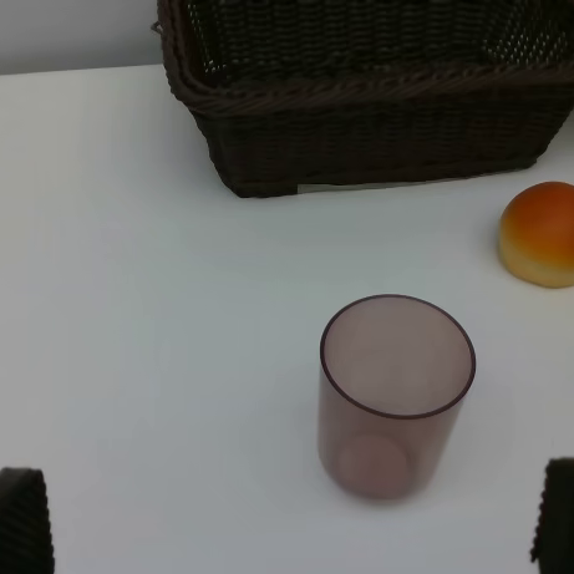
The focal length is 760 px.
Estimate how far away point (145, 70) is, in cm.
64.1
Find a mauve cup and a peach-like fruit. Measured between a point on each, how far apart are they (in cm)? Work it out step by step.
Mauve cup: pixel (394, 396), depth ≈ 39.7 cm
Peach-like fruit: pixel (552, 233), depth ≈ 45.8 cm
Offset in the image plane ≈ 13.8 cm
Depth offset = 45.8 − 39.7 = 6.1 cm
Straight-line distance = √(offset in the image plane² + depth offset²) = √(13.8² + 6.1²) = 15.1 cm
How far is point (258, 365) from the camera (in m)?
0.447
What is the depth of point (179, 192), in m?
0.544
